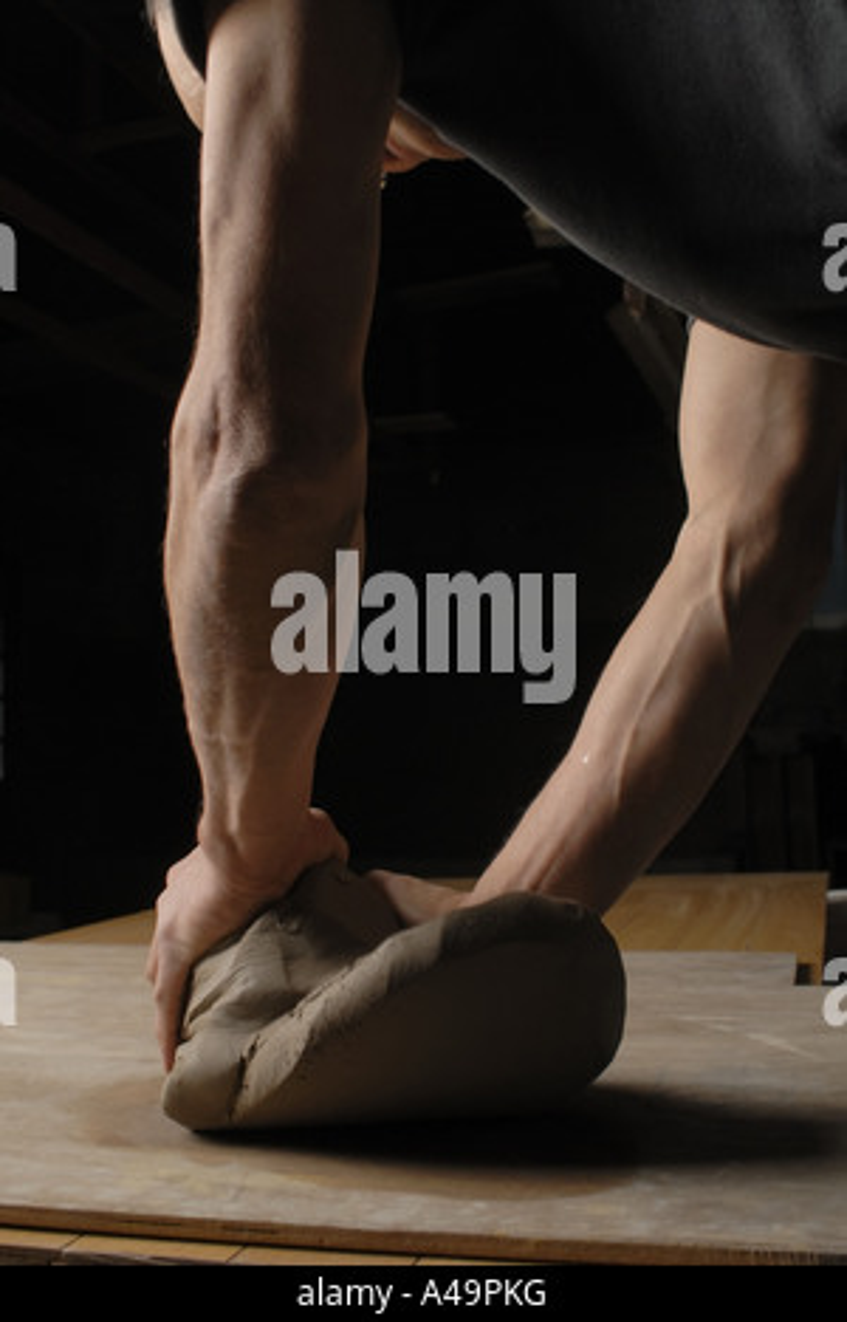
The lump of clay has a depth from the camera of 129 cm.
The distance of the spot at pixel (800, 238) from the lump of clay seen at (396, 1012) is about 51 cm.
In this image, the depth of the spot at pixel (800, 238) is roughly 136 cm.
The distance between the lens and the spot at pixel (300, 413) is 132 cm.
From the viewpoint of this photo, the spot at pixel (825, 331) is 139 cm away.
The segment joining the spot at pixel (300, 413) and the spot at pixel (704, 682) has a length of 42 cm.
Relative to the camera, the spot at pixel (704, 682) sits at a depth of 161 cm.
